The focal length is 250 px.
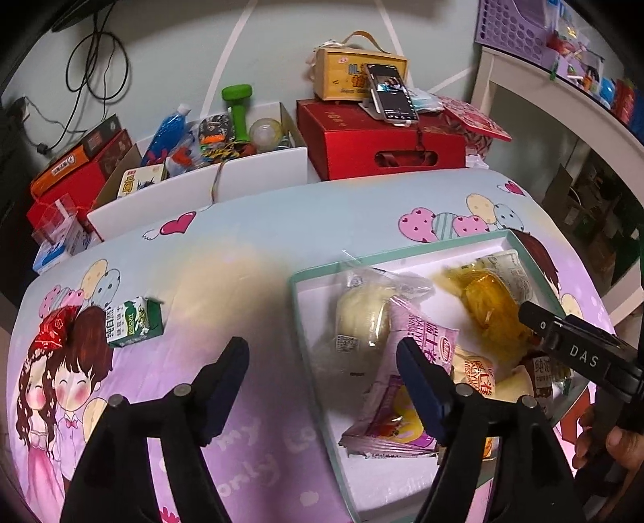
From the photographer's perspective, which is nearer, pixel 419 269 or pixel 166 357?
pixel 166 357

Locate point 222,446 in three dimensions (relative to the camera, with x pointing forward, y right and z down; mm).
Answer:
(157, -81, 140)

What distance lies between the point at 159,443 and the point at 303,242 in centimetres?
26.3

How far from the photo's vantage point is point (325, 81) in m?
0.416

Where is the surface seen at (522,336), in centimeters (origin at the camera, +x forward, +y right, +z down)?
(17.0, 19.0, 5.6)

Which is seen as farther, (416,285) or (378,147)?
(378,147)

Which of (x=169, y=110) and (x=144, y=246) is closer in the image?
(x=144, y=246)

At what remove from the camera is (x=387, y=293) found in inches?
7.56

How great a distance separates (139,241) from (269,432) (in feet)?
1.002

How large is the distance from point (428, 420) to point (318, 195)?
31.4 centimetres

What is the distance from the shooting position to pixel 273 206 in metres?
0.320

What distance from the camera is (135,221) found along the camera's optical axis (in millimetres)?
327

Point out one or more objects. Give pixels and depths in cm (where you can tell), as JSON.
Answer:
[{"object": "yellow packet", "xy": [491, 305], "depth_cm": 19.2}, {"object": "phone", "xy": [392, 94], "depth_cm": 37.9}, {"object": "red gift box", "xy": [382, 145], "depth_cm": 39.8}, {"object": "white shelf", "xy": [563, 92]}, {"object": "pink packet", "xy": [406, 386]}, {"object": "pale bun", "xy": [362, 318], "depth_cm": 18.0}]

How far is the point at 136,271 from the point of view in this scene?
255 millimetres

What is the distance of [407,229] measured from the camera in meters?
0.295

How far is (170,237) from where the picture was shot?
11.27 inches

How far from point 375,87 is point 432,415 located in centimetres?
52.7

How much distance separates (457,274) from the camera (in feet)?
0.777
